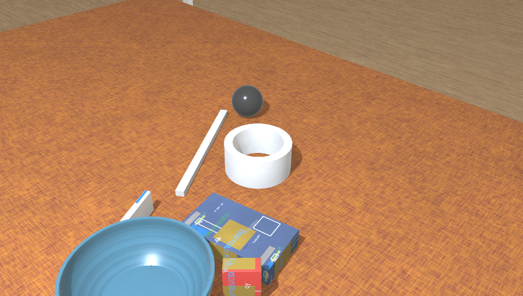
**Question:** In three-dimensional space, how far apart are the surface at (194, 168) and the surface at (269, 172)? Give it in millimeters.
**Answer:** Approx. 117 mm.

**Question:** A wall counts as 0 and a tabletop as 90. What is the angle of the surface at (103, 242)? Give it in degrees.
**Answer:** Approx. 18°.

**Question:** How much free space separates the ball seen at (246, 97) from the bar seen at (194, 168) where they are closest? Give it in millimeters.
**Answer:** Approx. 13 mm.

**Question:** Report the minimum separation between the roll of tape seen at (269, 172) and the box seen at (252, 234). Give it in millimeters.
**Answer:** Approx. 58 mm.

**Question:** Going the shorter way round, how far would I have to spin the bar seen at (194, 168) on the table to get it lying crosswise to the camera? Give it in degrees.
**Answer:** Approx. 78°.

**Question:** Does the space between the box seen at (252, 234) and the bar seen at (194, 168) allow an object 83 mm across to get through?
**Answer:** No.

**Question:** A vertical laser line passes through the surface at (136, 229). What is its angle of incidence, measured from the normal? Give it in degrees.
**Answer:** Approx. 75°.

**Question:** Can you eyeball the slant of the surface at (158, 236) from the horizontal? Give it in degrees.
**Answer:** Approx. 58°.

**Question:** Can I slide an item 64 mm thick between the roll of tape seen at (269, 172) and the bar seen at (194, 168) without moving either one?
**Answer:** No.

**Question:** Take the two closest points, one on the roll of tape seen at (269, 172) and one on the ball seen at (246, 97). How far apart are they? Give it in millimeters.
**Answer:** Approx. 79 mm.

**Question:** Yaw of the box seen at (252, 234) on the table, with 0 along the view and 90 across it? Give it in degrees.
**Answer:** Approx. 59°.

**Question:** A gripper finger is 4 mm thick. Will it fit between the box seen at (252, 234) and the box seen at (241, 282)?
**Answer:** Yes.

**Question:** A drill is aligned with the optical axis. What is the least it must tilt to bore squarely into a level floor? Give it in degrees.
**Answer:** Approx. 55°.

